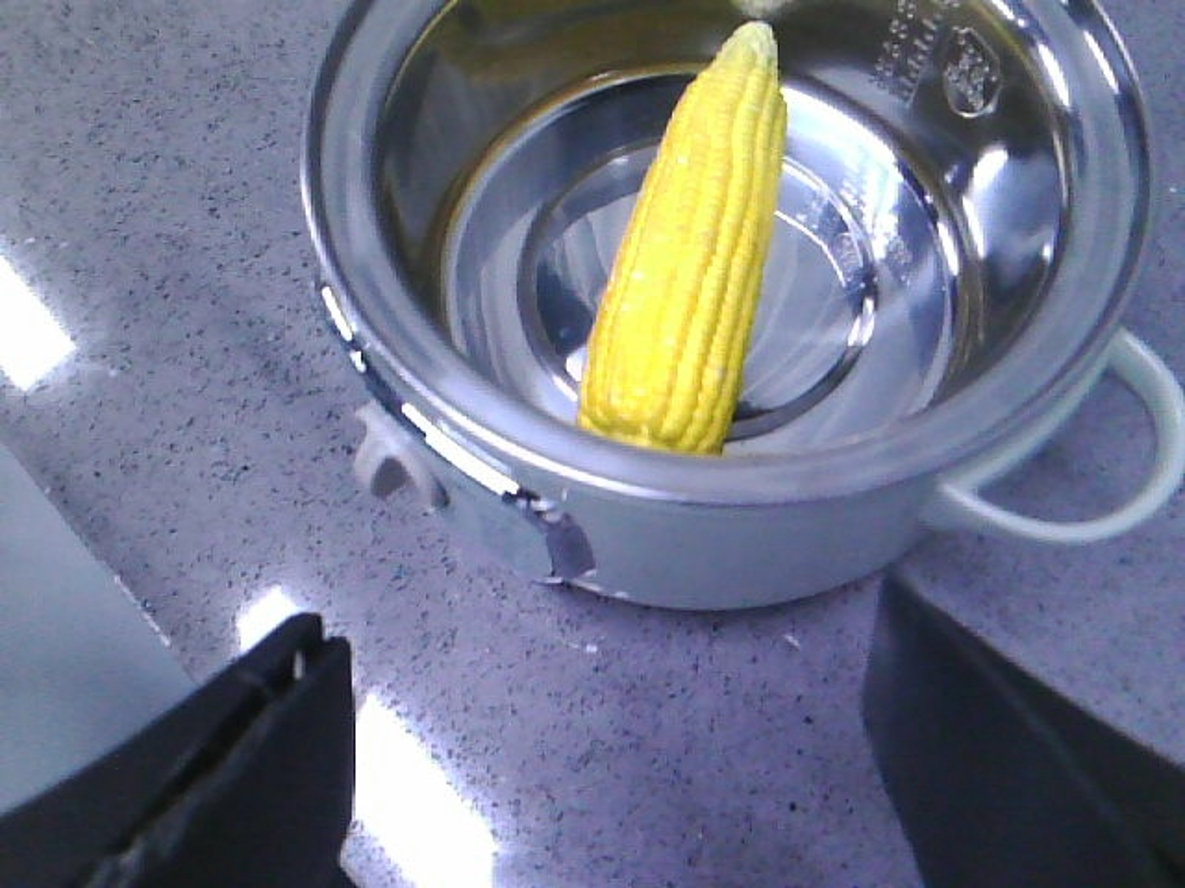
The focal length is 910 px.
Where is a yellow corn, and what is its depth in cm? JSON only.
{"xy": [695, 250], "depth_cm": 29.5}
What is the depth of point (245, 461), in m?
0.370
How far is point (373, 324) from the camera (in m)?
0.242
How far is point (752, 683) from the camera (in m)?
0.333
